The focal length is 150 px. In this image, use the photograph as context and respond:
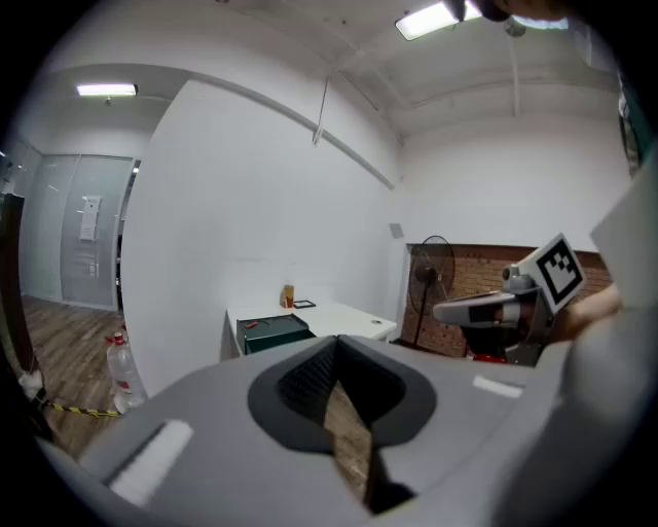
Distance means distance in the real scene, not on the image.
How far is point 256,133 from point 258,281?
3.054ft

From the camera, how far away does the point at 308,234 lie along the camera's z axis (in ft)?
3.54

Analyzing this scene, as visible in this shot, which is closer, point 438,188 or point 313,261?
point 313,261

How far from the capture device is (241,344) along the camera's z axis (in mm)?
440

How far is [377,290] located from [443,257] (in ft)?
2.66

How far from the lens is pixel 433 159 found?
5.473 feet

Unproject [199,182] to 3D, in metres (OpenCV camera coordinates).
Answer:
(-0.666, -0.411, 0.602)

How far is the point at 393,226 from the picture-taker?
1848 mm

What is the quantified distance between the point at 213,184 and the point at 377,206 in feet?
5.11

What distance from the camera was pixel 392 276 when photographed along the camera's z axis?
1932 mm

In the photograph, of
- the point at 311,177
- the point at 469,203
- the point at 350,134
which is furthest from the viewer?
the point at 469,203

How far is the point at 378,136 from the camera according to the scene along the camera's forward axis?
1566 mm

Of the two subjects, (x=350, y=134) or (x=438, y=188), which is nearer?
(x=350, y=134)

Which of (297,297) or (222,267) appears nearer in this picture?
(222,267)

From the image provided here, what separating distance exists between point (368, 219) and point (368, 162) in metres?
0.61

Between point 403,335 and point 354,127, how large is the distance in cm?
261.8

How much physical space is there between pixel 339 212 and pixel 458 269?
155.0 cm

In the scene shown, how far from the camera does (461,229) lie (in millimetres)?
1464

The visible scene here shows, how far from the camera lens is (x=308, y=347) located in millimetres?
90

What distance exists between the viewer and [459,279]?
60.31 inches

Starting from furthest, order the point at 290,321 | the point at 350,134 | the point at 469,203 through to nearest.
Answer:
the point at 469,203 → the point at 350,134 → the point at 290,321

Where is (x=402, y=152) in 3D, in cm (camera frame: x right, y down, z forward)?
(111.3, -170.4, 197.6)

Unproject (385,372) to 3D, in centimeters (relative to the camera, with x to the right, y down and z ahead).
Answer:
(2.7, 5.5, 6.6)
